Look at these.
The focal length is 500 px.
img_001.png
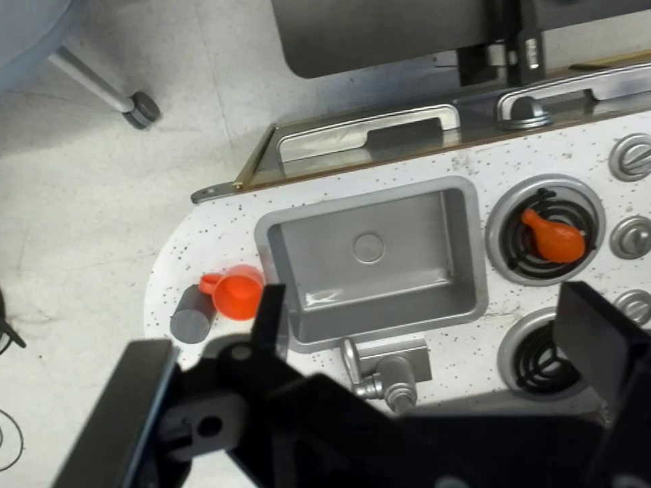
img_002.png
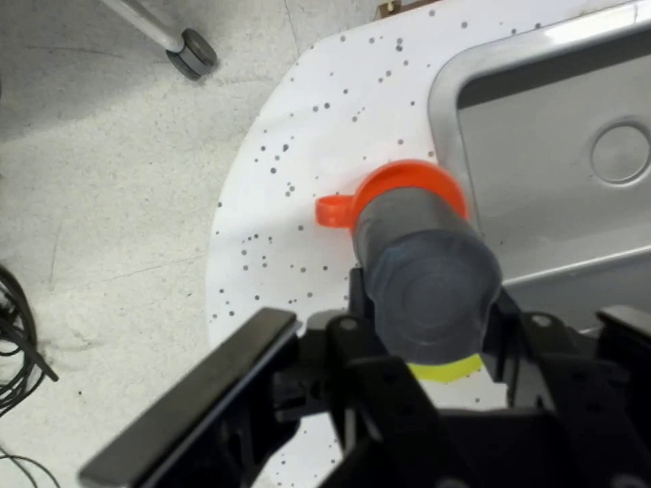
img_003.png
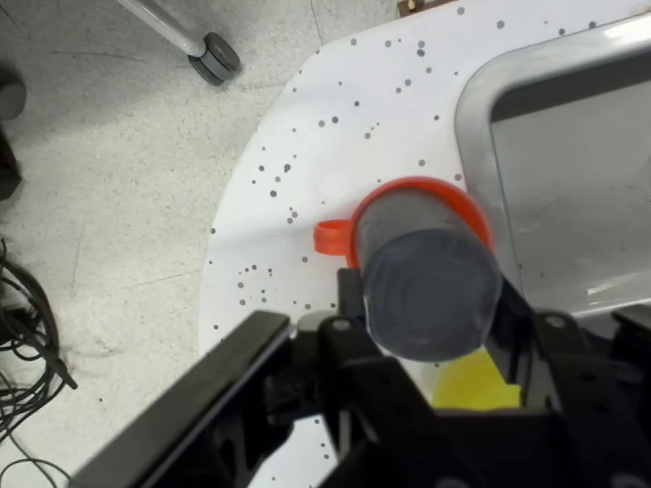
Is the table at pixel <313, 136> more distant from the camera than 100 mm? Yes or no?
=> Yes
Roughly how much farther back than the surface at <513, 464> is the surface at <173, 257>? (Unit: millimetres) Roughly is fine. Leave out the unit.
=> 800
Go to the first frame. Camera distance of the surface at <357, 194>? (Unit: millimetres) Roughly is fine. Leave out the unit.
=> 542
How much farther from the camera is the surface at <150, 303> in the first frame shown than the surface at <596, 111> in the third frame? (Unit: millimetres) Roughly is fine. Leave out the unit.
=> 325
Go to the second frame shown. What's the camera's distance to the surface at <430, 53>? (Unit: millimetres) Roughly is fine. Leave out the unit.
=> 254
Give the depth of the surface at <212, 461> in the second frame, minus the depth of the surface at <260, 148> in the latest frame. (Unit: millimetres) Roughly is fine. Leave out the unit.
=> -151
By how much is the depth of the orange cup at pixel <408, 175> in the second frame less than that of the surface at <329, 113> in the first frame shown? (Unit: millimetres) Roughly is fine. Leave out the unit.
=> 828
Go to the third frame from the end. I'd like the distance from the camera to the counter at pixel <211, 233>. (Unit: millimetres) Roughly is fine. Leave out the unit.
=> 560
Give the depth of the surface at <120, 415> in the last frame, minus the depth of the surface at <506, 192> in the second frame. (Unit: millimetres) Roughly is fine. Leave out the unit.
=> 669
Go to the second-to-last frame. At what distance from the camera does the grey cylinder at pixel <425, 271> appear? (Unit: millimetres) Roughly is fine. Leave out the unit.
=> 147
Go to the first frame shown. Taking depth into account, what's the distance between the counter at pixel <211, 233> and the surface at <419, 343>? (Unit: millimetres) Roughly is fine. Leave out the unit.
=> 282
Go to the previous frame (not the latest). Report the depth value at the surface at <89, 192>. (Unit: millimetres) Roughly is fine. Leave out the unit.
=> 885
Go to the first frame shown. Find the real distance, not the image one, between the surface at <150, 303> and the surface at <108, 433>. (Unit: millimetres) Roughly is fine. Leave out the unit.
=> 529
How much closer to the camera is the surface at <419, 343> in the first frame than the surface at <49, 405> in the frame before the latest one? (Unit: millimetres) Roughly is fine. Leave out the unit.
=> 412
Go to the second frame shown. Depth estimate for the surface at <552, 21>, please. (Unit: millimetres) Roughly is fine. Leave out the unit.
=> 245
